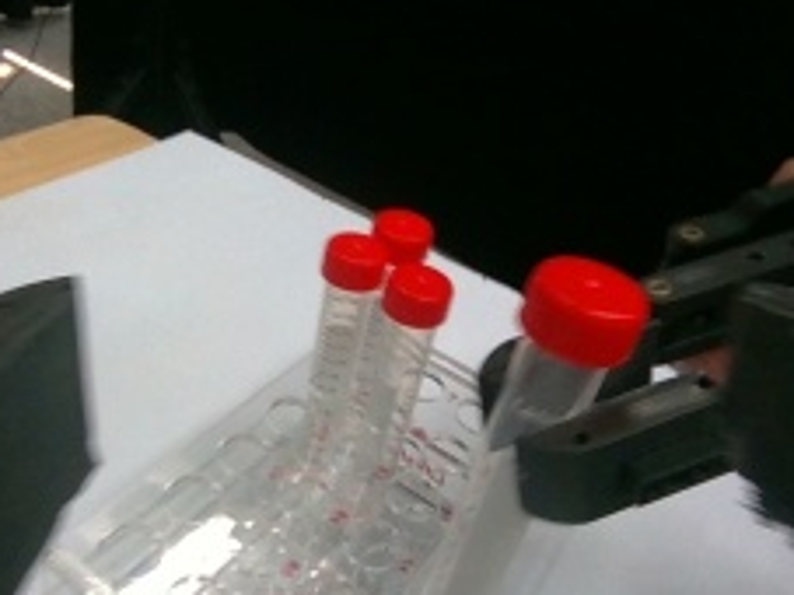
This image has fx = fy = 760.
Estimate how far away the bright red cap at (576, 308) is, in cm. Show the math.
True span ≈ 2.1 cm
Opposite edges: (525, 287), (638, 335)
Apparent span = √((638 - 525)² + (335 - 287)²) = 123 px
Distance from the camera = focal length · true span / apparent span = 760 · 2.1 / 123 = 13.0 cm
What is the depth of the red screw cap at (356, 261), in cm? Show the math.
True span ≈ 1.8 cm
Opposite edges: (328, 256), (386, 267)
Apparent span = √((386 - 328)² + (267 - 256)²) = 59 px
Distance from the camera = focal length · true span / apparent span = 760 · 1.8 / 59 = 23.2 cm
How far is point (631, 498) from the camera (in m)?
0.15
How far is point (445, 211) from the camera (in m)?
1.25
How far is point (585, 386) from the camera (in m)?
0.14
